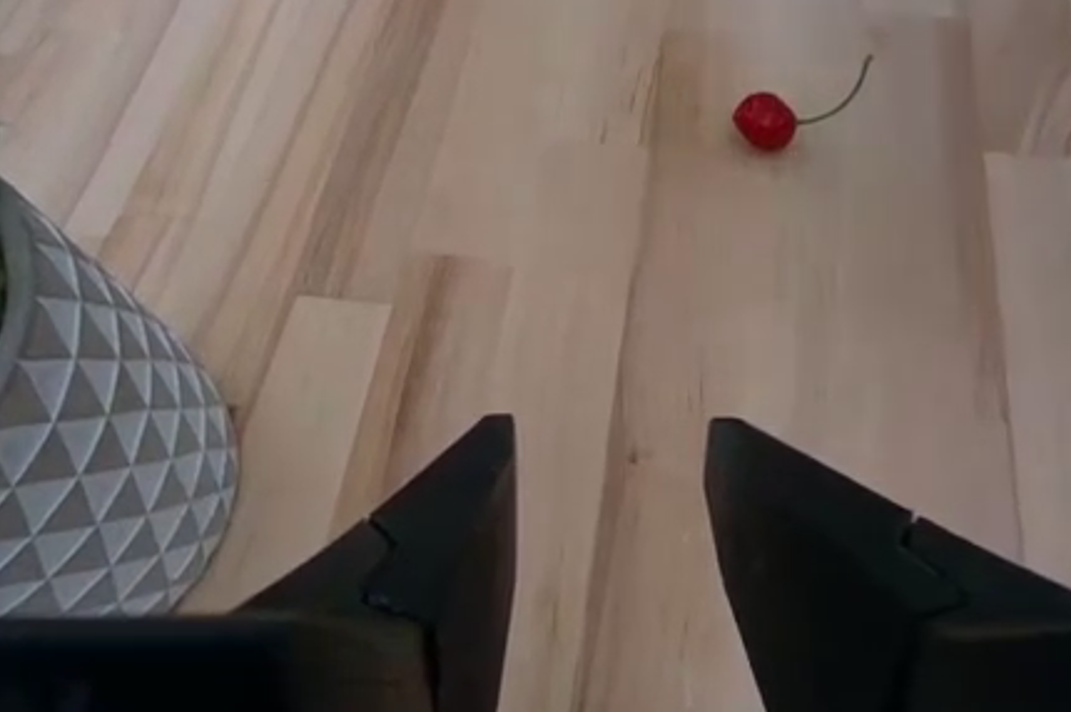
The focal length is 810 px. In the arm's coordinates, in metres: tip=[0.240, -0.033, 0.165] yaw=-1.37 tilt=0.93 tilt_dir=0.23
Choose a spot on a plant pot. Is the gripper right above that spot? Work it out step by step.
Plant pot: pixel (53, 516)
Spot straight below the gripper: (596, 680)
Gap right in the picture ≈ -0.137 m
Gap up in the picture ≈ 0.027 m
Picture right, in the arm's axes = (cos(yaw), sin(yaw)) = (cos(-1.37), sin(-1.37)) = (0.199, -0.980)
Picture up, in the arm's axes = (-sin(yaw), cos(yaw)) = (0.980, 0.199)
Move = gap right · picture right + gap up · picture up = -0.137 · (0.199, -0.980) + 0.027 · (0.980, 0.199) = (-0.001, 0.140) m
Goal = tip + move = (0.240, -0.033) + (-0.001, 0.140) = (0.239, 0.107) m
Length of the move = √((-0.001)² + 0.140²) = 0.140 m
Lined up (within 0.02 m)? 0.140 ≥ 0.02, so no
